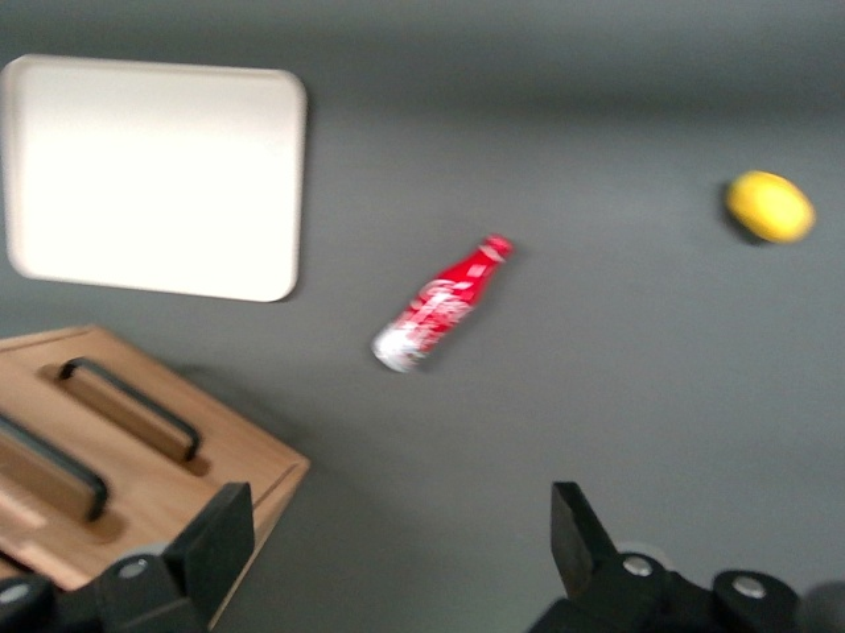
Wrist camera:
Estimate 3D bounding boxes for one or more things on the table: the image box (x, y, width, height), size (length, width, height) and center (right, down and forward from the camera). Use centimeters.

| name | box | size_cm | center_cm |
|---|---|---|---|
| yellow lemon | [726, 171, 89, 72] | [9.0, 5.8, 3.6] | [37.3, -11.8, 54.4] |
| red soda bottle | [372, 235, 140, 137] | [19.9, 5.5, 4.3] | [2.5, -1.7, 59.6] |

